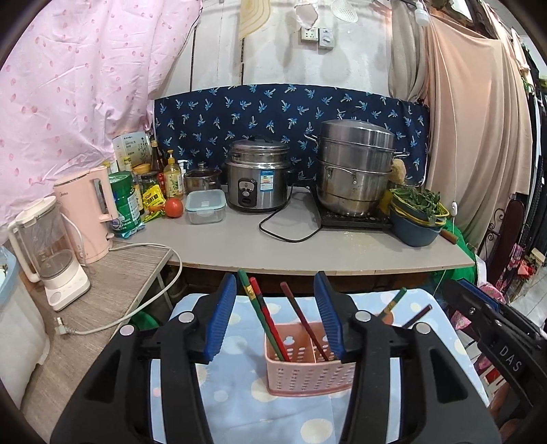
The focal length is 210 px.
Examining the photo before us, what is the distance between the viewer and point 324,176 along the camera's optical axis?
0.71 m

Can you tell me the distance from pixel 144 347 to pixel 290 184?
1054 mm

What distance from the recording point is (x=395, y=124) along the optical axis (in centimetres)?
85.0

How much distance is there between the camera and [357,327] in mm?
71

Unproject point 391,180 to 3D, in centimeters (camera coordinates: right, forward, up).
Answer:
(48.9, 76.5, 17.2)

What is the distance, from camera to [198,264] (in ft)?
1.72

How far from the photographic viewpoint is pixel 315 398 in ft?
0.84

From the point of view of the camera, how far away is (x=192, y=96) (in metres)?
0.84

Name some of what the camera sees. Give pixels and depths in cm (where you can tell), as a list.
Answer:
- cable (141, 305)
- blender (48, 253)
- pink kettle (91, 213)
- blue patterned cloth (236, 386): 27.6 cm
- pink perforated utensil holder (309, 371): 21.4 cm
- grey counter (291, 246): 62.0 cm

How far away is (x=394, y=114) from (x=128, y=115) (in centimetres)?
128.2

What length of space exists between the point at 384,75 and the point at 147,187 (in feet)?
4.38

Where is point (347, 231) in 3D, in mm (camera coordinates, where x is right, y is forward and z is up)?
(259, 717, -34)

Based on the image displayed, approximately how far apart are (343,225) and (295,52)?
91.0 cm

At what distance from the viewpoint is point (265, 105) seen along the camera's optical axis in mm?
864

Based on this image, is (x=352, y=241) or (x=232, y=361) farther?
(x=352, y=241)

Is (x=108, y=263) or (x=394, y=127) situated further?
(x=394, y=127)

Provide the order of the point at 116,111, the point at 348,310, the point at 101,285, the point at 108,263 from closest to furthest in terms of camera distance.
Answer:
1. the point at 348,310
2. the point at 101,285
3. the point at 108,263
4. the point at 116,111

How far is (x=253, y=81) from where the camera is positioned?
906mm
